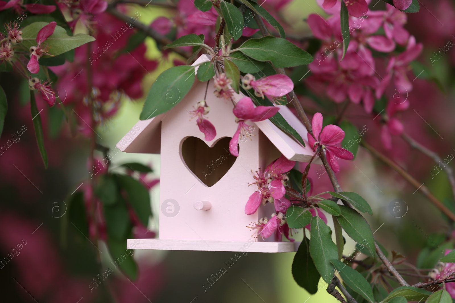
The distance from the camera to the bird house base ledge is four hundred eighty-four millimetres.
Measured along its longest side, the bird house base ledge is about one hundred twenty-seven millimetres.
